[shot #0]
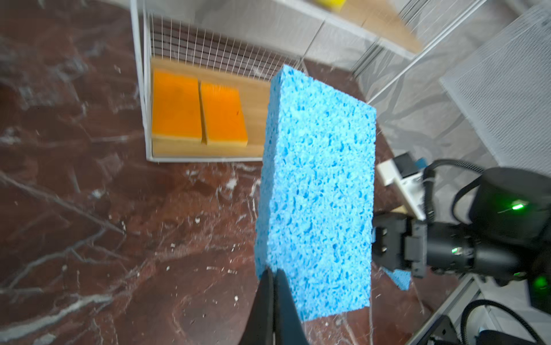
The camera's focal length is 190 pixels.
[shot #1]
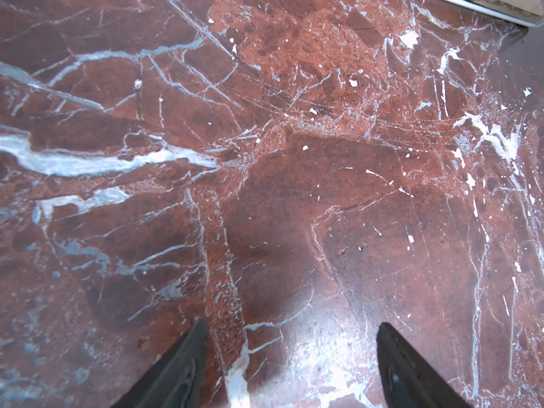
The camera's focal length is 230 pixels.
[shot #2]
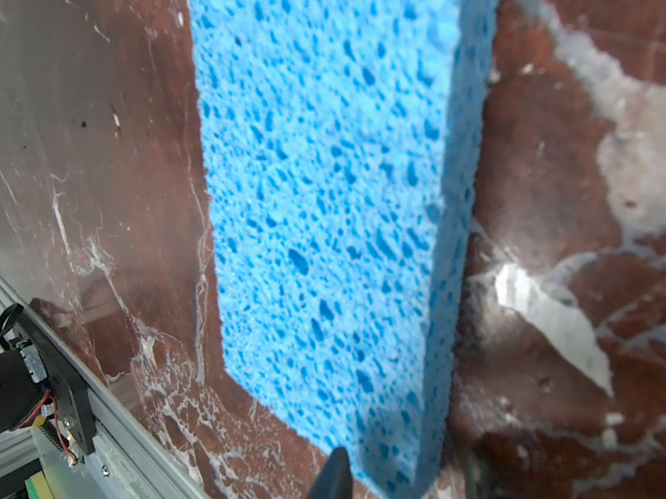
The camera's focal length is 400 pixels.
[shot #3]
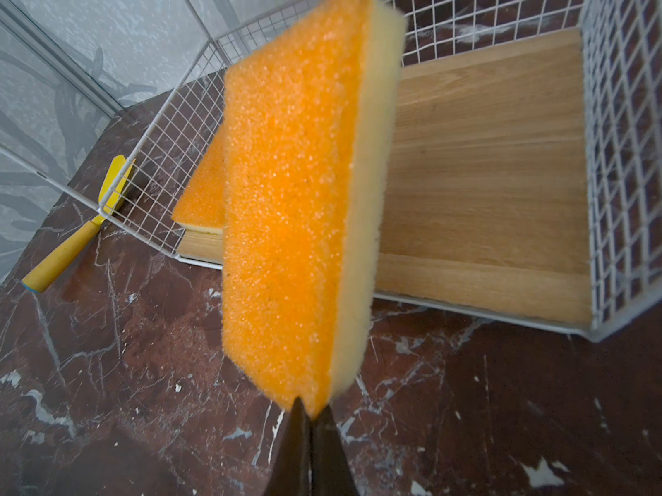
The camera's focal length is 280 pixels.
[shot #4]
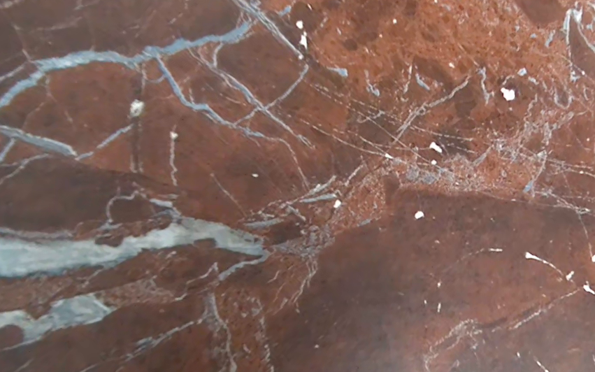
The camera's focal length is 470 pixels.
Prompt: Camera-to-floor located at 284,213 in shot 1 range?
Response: 14 centimetres

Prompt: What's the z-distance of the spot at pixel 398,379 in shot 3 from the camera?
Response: 16 centimetres

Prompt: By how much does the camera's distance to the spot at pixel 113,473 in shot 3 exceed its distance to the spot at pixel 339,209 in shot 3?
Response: 11 centimetres

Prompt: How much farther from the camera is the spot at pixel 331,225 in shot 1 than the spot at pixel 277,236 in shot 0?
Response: 6 centimetres

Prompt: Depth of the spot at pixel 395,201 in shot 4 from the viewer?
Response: 17 centimetres

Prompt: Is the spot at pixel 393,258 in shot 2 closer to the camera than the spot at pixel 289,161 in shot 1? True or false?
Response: true

